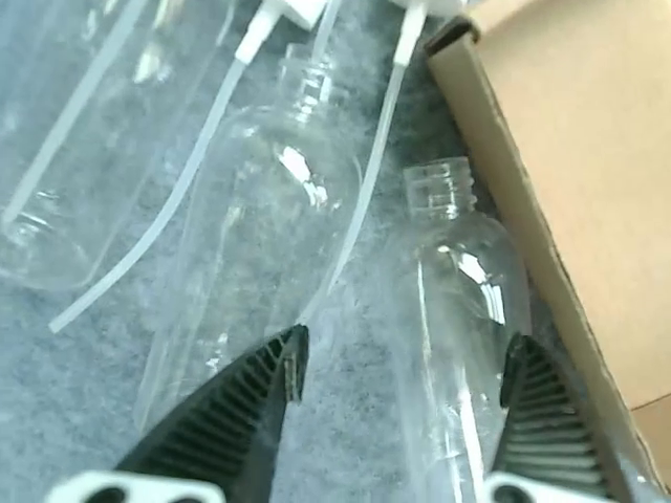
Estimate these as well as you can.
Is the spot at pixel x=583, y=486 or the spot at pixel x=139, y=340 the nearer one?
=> the spot at pixel x=583, y=486
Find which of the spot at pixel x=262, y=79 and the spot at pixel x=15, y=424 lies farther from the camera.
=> the spot at pixel x=15, y=424
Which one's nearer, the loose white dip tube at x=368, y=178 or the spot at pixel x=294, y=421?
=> the loose white dip tube at x=368, y=178
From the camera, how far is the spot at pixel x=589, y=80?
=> about 139 millimeters
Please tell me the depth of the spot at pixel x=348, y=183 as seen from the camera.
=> about 146 millimeters
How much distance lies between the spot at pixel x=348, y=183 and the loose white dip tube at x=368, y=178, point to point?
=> about 6 millimeters
